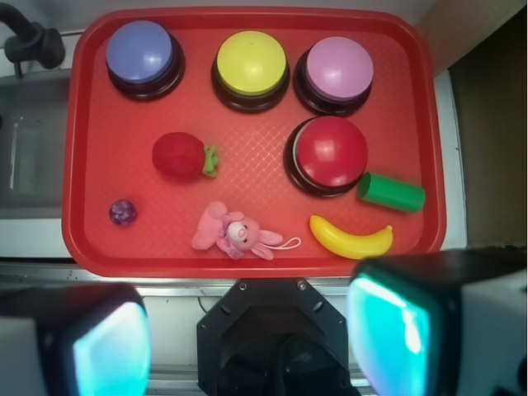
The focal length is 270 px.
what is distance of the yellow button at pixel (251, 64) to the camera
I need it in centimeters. Approximately 26.6 cm.
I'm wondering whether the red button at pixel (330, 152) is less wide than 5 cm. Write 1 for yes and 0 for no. 0
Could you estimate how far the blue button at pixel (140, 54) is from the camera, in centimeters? Estimated at 26.6 cm.
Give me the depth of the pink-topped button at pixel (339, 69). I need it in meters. 0.266 m or so.
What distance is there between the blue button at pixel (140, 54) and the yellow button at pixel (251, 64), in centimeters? That's roughly 11.2 cm.
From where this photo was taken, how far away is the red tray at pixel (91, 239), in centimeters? Its depth is about 27.7 cm.
